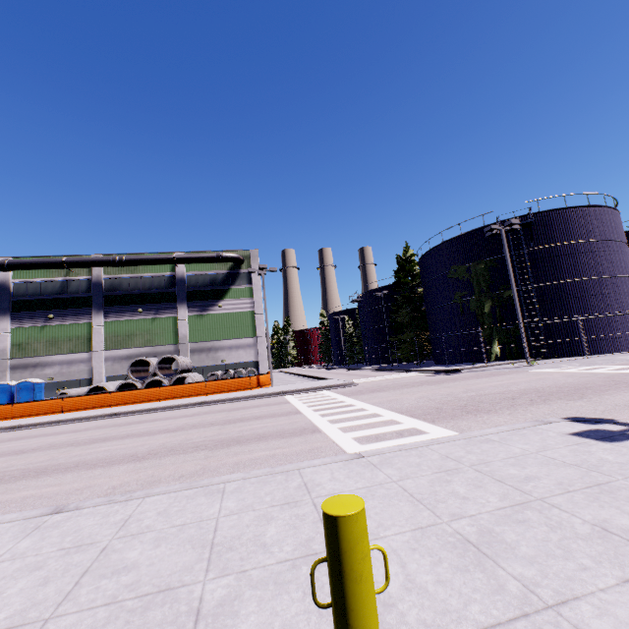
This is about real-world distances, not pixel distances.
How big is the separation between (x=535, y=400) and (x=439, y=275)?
23376 mm

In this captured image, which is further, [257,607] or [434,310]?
[434,310]

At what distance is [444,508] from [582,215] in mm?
32239

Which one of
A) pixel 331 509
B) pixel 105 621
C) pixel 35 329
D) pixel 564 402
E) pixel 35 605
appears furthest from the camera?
pixel 35 329

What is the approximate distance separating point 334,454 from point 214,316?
29426 mm

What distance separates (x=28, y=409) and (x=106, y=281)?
14926 millimetres

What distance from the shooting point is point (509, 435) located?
622cm

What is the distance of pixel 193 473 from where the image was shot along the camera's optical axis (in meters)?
6.87

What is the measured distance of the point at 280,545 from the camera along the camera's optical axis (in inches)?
131

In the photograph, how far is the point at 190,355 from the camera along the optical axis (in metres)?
33.0

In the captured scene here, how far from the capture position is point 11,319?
3031cm

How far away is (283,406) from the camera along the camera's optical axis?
51.6 ft

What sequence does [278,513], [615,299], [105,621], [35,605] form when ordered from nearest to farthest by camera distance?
[105,621]
[35,605]
[278,513]
[615,299]

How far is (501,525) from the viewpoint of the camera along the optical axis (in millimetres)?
3270

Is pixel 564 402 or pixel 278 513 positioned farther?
pixel 564 402

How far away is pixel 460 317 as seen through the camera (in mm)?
30125

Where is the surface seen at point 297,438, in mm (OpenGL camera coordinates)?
(-487, -3518, -8898)

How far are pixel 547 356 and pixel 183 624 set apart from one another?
3034 cm

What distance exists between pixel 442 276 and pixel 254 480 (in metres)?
30.8

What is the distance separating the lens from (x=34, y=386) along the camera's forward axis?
28.1 metres

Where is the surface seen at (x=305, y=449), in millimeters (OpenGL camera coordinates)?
(-230, -3327, -7742)

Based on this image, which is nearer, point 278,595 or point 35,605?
point 278,595

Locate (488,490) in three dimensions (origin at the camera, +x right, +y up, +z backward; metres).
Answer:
(2.24, -2.27, -4.04)
